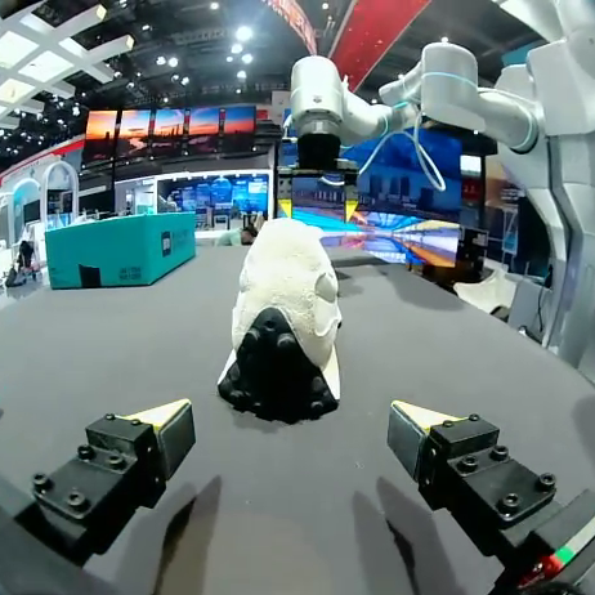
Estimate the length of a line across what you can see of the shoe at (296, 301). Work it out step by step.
Actual span ≈ 13.0 cm
Endpoints: (272, 417), (312, 227)
Span in the image = √((312 − 272)² + (417 − 227)²) = 194 px
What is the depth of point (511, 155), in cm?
45.7
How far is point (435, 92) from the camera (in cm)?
35.7
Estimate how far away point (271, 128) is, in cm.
484.6
